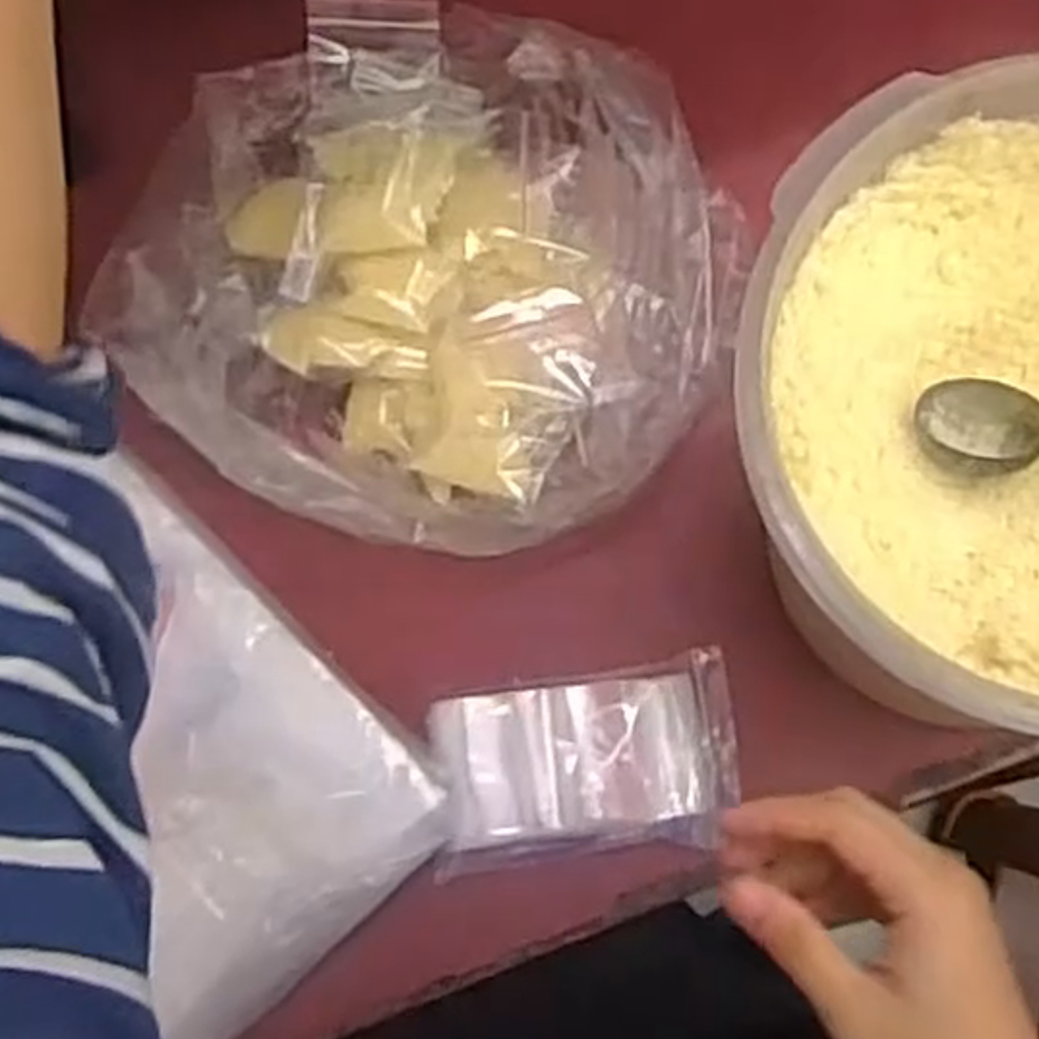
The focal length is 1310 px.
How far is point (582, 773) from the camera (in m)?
0.643
